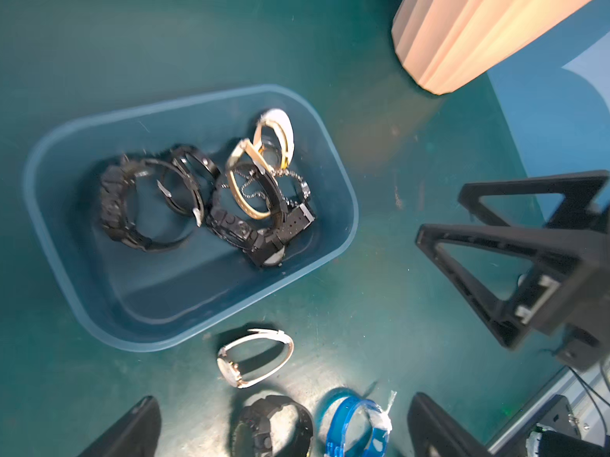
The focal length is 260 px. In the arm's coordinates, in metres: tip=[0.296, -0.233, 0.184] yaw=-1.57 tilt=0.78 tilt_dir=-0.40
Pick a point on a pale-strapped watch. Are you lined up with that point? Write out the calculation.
Pale-strapped watch: pixel (227, 367)
Spot straight below the gripper: (219, 343)
Offset right in the picture ≈ 0.005 m
Offset up in the picture ≈ -0.018 m
Picture right, in the arm's axes = (cos(yaw), sin(yaw)) = (cos(-1.57), sin(-1.57)) = (0.001, -1.000)
Picture up, in the arm's axes = (-sin(yaw), cos(yaw)) = (1.000, 0.001)
Move = offset right × picture right + offset up × picture up = 0.005 × (0.001, -1.000) + (-0.018) × (1.000, 0.001) = (-0.018, -0.005) m
New position = tip + move = (0.296, -0.233) + (-0.018, -0.005) = (0.278, -0.238) m
Length of the move = √((-0.018)² + (-0.005)²) = 0.019 m
Lined up (within 0.02 m)? 0.019 < 0.02, so yes
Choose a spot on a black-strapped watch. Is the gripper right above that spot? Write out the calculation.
Black-strapped watch: pixel (253, 423)
Spot straight below the gripper: (219, 343)
Offset right in the picture ≈ 0.025 m
Offset up in the picture ≈ -0.056 m
Picture right, in the arm's axes = (cos(yaw), sin(yaw)) = (cos(-1.57), sin(-1.57)) = (0.001, -1.000)
Picture up, in the arm's axes = (-sin(yaw), cos(yaw)) = (1.000, 0.001)
Move = offset right × picture right + offset up × picture up = 0.025 × (0.001, -1.000) + (-0.056) × (1.000, 0.001) = (-0.056, -0.025) m
New position = tip + move = (0.296, -0.233) + (-0.056, -0.025) = (0.240, -0.258) m
Length of the move = √((-0.056)² + (-0.025)²) = 0.061 m
Lined up (within 0.02 m)? 0.061 ≥ 0.02, so no
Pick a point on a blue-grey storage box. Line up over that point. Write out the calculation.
Blue-grey storage box: pixel (142, 299)
Spot straight below the gripper: (219, 343)
Offset right in the picture ≈ -0.070 m
Offset up in the picture ≈ 0.037 m
Picture right, in the arm's axes = (cos(yaw), sin(yaw)) = (cos(-1.57), sin(-1.57)) = (0.001, -1.000)
Picture up, in the arm's axes = (-sin(yaw), cos(yaw)) = (1.000, 0.001)
Move = offset right × picture right + offset up × picture up = -0.070 × (0.001, -1.000) + 0.037 × (1.000, 0.001) = (0.037, 0.070) m
New position = tip + move = (0.296, -0.233) + (0.037, 0.070) = (0.333, -0.163) m
Length of the move = √(0.037² + 0.070²) = 0.079 m
Lined up already (within 0.02 m)? 0.079 ≥ 0.02, so no
